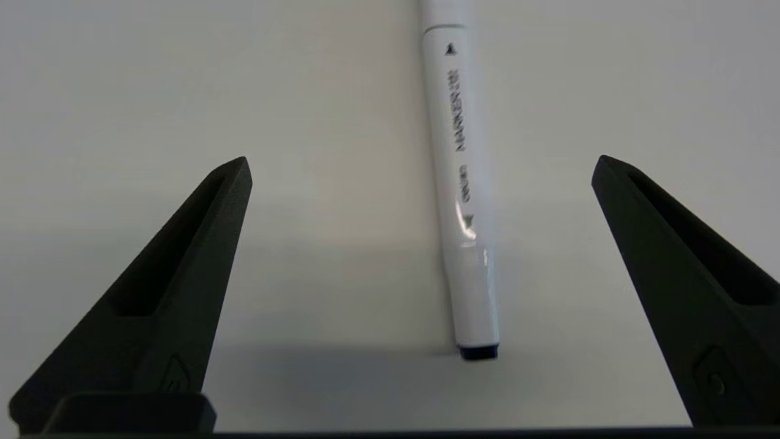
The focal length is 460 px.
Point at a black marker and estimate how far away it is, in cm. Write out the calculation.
Position in the image: (455, 149)
Endpoints: (431, 152), (485, 147)
Apparent size = sqrt((485 - 431)^2 + (152 - 147)^2) = 54 px
Real size: about 2.1 cm
Distance from the camera = focal length * real size / apparent size = 460 * 2.1 / 54 = 17.9 cm
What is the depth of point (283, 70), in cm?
18.3
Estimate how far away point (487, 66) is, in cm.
19.3
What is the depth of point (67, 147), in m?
0.17
